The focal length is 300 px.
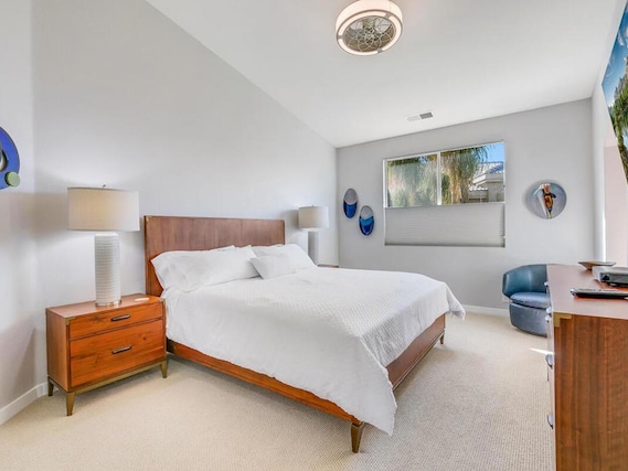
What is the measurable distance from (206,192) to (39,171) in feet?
4.50

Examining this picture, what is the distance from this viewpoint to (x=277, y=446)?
5.59 ft

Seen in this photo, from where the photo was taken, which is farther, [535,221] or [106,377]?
[535,221]

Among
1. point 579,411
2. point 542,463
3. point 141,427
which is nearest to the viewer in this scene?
point 579,411

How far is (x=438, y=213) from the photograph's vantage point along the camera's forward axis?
447 cm

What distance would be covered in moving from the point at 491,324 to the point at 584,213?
68.3 inches

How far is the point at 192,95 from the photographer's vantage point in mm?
3222

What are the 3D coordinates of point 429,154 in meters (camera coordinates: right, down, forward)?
(1.80, -1.25, 4.58)

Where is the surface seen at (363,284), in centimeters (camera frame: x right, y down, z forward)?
(44, 43, 263)

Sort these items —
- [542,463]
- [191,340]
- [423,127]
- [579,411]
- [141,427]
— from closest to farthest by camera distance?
[579,411] → [542,463] → [141,427] → [191,340] → [423,127]

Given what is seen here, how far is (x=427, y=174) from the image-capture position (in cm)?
462

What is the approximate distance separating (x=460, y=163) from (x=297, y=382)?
3.87 meters

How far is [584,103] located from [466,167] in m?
1.43

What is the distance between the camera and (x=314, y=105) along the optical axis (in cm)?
418

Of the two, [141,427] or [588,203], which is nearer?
[141,427]

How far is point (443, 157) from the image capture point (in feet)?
14.6

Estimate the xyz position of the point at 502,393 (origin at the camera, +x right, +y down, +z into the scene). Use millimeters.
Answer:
(1393, 1161, 2149)

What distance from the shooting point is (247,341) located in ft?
6.79

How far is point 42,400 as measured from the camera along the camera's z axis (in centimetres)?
221

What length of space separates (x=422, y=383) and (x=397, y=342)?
71 centimetres

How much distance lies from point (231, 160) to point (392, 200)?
268 centimetres

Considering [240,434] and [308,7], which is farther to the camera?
[308,7]

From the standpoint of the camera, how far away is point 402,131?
4667mm
